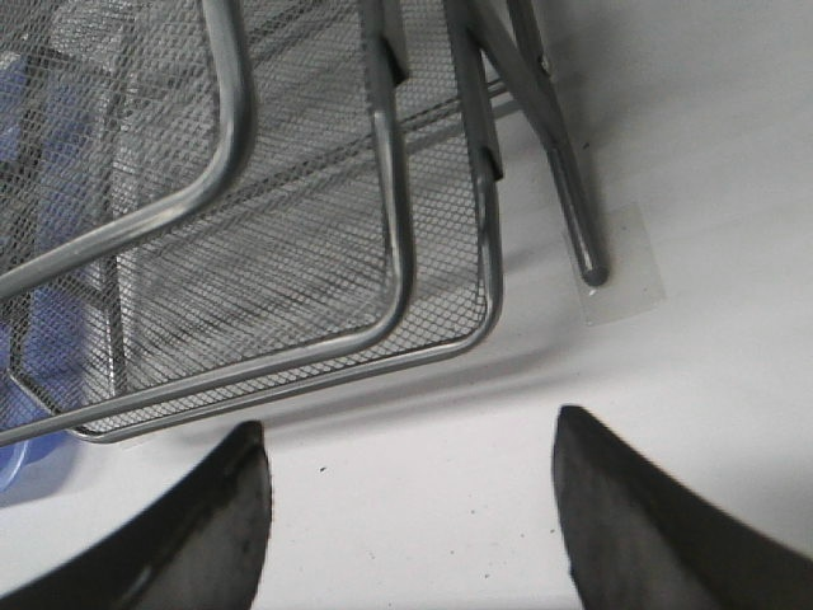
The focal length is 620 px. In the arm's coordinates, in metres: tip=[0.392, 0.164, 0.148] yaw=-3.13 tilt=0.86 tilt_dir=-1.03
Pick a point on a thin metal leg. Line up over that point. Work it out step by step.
Thin metal leg: at (565, 191)
Spot straight below the gripper: (611, 489)
Gap right in the picture ≈ 0.002 m
Gap up in the picture ≈ 0.113 m
Picture right, in the arm's axes = (cos(yaw), sin(yaw)) = (cos(-3.13), sin(-3.13)) = (-1.000, -0.012)
Picture up, in the arm's axes = (-sin(yaw), cos(yaw)) = (0.012, -1.000)
Move = gap right × picture right + gap up × picture up = 0.002 × (-1.000, -0.012) + 0.113 × (0.012, -1.000) = (-0.001, -0.113) m
Target = tip + move = (0.392, 0.164) + (-0.001, -0.113) = (0.391, 0.051) m
Distance to move = √((-0.001)² + (-0.113)²) = 0.113 m
Already lined up (within 0.02 m)? 0.113 ≥ 0.02, so no
